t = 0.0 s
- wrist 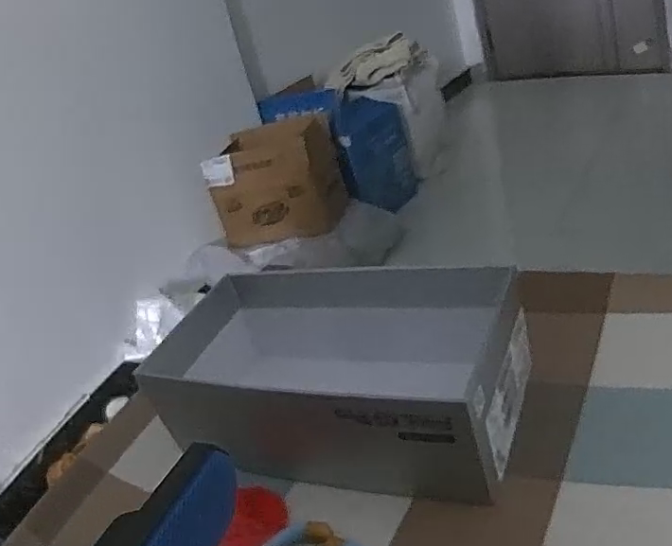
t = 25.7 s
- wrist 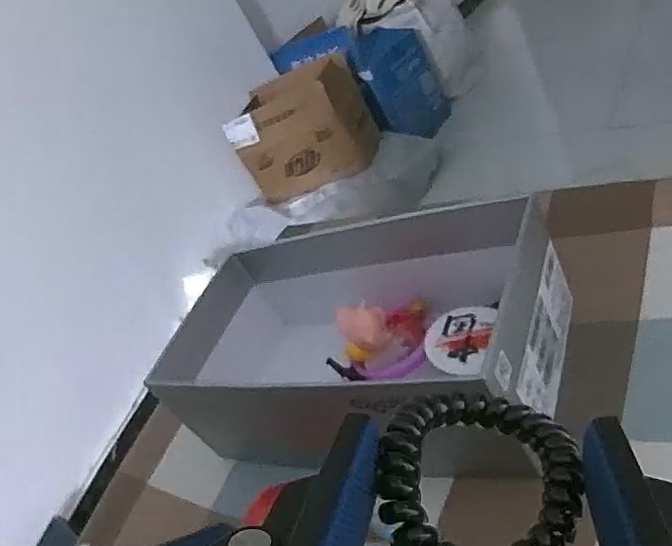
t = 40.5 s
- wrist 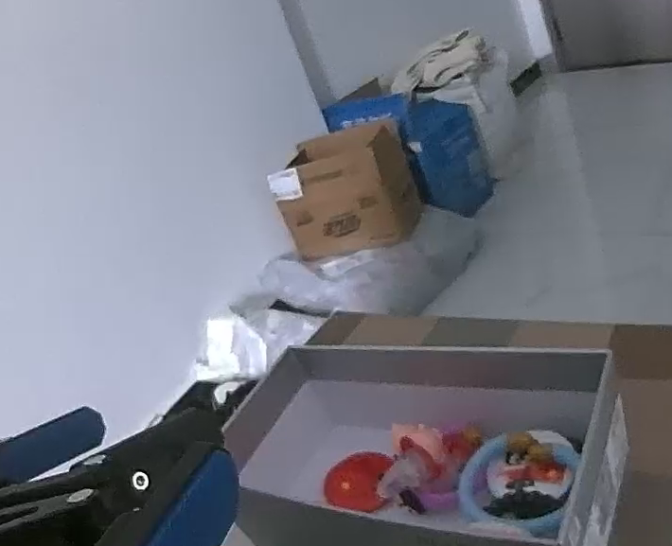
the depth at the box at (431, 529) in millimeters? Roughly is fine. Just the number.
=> 183
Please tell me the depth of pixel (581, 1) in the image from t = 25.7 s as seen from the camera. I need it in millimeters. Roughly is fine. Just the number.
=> 1777
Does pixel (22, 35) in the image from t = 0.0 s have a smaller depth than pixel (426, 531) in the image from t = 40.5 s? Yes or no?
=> no
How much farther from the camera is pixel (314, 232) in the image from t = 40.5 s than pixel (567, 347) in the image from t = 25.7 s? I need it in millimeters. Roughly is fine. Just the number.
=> 1023
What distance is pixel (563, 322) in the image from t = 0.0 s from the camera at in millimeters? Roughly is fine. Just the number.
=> 312
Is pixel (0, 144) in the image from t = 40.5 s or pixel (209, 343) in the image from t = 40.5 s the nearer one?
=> pixel (0, 144) in the image from t = 40.5 s
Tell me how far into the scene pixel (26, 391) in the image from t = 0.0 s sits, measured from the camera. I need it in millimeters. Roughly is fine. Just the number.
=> 999
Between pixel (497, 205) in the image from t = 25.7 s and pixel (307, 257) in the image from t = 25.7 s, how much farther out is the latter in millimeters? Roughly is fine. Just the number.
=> 71
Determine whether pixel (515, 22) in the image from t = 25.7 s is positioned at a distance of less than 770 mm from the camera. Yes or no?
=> no
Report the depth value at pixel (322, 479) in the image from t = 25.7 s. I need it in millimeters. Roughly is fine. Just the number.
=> 96
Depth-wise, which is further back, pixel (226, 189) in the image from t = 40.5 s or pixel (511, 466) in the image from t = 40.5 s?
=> pixel (226, 189) in the image from t = 40.5 s
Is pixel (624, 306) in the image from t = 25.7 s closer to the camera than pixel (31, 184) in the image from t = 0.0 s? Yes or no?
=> yes
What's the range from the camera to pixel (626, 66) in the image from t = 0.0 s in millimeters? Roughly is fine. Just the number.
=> 2132
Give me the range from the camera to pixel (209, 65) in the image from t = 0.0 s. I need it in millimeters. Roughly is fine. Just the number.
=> 1319
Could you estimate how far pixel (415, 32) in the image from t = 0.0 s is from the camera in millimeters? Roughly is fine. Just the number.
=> 2130
